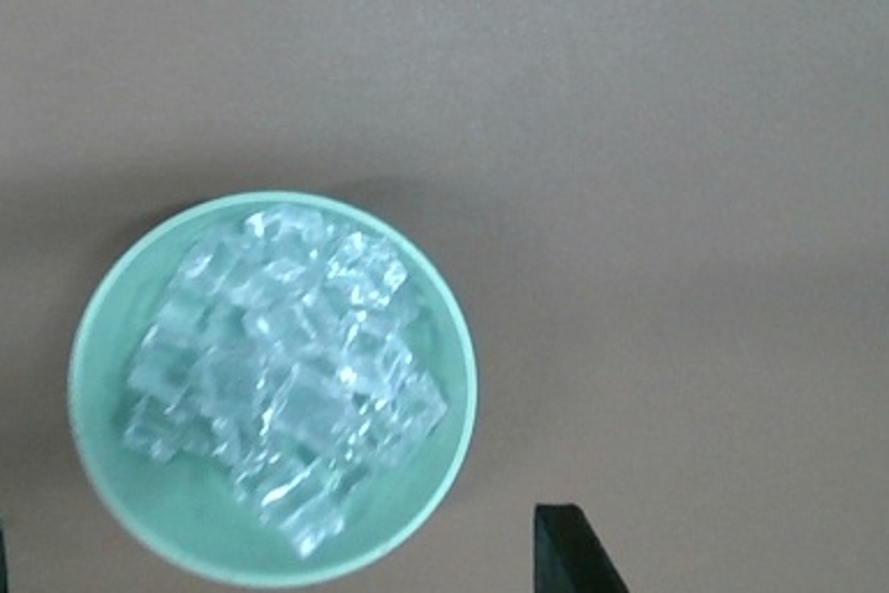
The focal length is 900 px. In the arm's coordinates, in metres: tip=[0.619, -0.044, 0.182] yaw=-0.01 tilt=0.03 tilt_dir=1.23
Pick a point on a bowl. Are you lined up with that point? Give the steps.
Bowl: at (177, 506)
Where the gripper would land: (289, 334)
Error right in the image ≈ -0.041 m
Error up in the image ≈ -0.062 m
Image right, in the arm's axes = (cos(yaw), sin(yaw)) = (cos(-0.01), sin(-0.01)) = (1.000, -0.010)
Image up, in the arm's axes = (-sin(yaw), cos(yaw)) = (0.010, 1.000)
Move = error right × image right + error up × image up = -0.041 × (1.000, -0.010) + (-0.062) × (0.010, 1.000) = (-0.042, -0.062) m
Goal = tip + move = (0.619, -0.044) + (-0.042, -0.062) = (0.577, -0.106) m
Length of the move = √((-0.042)² + (-0.062)²) = 0.075 m
Lined up (within 0.02 m)? 0.075 ≥ 0.02, so no
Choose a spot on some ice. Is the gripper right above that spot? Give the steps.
Ice: at (274, 369)
Where the gripper would land: (289, 334)
Error right in the image ≈ -0.006 m
Error up in the image ≈ -0.013 m
Image right, in the arm's axes = (cos(yaw), sin(yaw)) = (cos(-0.01), sin(-0.01)) = (1.000, -0.010)
Image up, in the arm's axes = (-sin(yaw), cos(yaw)) = (0.010, 1.000)
Move = error right × image right + error up × image up = -0.006 × (1.000, -0.010) + (-0.013) × (0.010, 1.000) = (-0.006, -0.013) m
Goal = tip + move = (0.619, -0.044) + (-0.006, -0.013) = (0.613, -0.057) m
Length of the move = √((-0.006)² + (-0.013)²) = 0.014 m
Lined up (within 0.02 m)? 0.014 < 0.02, so yes
